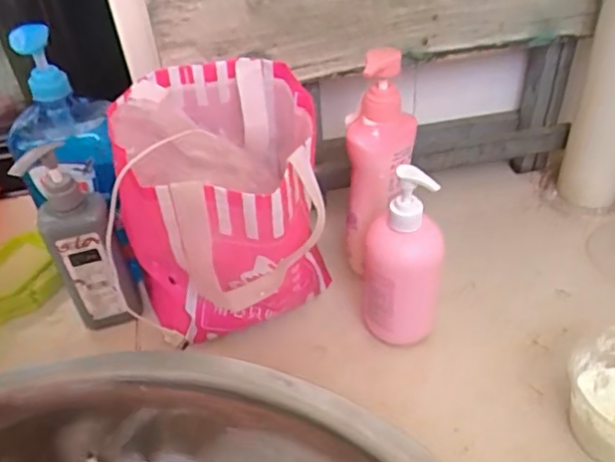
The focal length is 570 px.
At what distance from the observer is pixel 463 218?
2.375 feet

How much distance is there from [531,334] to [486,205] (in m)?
0.216

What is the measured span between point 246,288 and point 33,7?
450 millimetres

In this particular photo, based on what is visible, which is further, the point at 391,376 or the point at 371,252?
the point at 391,376

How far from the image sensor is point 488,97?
72.2 cm

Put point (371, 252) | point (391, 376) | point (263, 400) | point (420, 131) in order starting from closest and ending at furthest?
point (263, 400)
point (371, 252)
point (391, 376)
point (420, 131)

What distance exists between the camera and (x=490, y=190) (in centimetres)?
76.5

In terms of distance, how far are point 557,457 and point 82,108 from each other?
549 millimetres

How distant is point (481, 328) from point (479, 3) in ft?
1.098

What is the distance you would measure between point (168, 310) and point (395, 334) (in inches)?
9.35

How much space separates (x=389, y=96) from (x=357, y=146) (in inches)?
2.22

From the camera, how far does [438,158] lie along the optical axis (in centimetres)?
72.1

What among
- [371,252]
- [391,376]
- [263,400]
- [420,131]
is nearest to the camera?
[263,400]

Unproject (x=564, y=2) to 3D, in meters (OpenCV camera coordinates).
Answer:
(0.272, -0.242, 0.608)

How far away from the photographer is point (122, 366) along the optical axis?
408 mm

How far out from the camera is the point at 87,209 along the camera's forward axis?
1.794 feet

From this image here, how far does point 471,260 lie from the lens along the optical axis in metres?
0.680

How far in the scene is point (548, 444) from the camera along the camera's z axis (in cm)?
49.2

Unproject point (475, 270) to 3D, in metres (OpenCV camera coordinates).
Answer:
(0.195, 0.046, 0.669)

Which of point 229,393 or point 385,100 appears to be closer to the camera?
point 229,393

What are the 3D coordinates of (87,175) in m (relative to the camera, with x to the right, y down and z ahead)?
(-0.219, -0.055, 0.571)

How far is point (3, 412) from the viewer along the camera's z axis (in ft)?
1.393

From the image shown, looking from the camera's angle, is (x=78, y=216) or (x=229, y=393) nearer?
(x=229, y=393)
